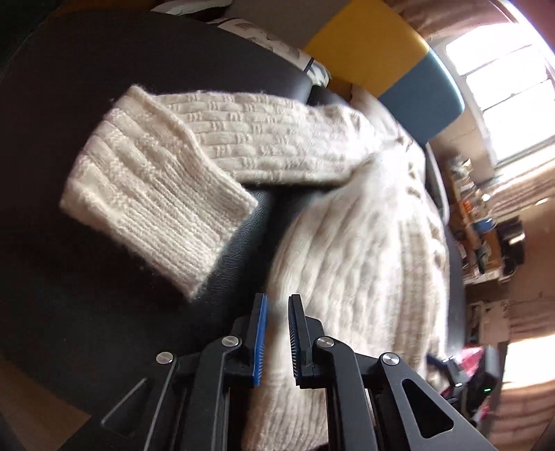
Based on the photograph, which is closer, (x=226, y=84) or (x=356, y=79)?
(x=226, y=84)

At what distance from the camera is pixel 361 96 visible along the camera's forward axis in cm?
62.2

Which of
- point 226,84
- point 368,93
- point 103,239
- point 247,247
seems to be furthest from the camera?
point 368,93

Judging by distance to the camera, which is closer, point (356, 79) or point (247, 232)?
point (247, 232)

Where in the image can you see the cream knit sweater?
(364,243)

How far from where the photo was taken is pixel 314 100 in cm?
26.2

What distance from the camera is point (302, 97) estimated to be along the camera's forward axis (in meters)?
0.247

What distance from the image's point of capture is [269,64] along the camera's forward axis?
0.235m

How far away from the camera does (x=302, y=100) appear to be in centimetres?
24.4

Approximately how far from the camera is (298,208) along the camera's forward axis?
180 millimetres

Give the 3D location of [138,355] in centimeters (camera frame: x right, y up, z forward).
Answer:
(-8.0, -6.5, 9.1)

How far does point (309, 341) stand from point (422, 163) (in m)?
0.988

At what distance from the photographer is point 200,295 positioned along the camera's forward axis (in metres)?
0.123

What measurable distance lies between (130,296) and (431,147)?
1.583 metres

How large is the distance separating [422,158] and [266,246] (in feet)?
3.183

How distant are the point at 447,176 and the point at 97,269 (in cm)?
154.1

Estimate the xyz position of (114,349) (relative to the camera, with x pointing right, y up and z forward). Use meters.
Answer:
(-0.095, -0.062, 0.085)

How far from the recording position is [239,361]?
0.222ft
